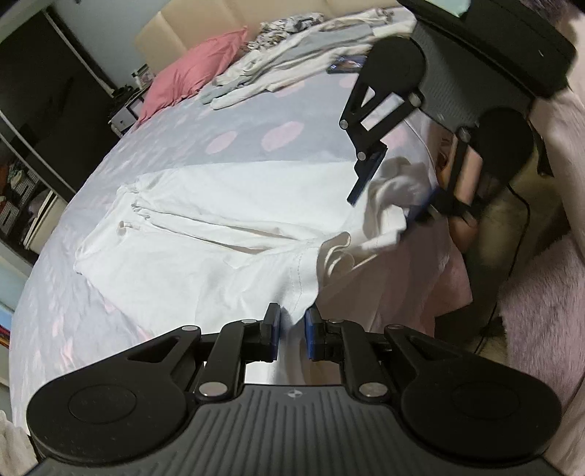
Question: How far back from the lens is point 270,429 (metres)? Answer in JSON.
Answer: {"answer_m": 0.047}

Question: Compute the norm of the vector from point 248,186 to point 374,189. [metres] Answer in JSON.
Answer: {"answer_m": 0.152}

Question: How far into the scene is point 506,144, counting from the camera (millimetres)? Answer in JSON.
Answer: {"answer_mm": 109}

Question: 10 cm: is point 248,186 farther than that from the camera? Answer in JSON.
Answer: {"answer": true}

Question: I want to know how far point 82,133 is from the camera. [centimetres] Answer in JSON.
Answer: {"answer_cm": 177.5}

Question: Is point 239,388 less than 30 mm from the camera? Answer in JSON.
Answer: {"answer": false}

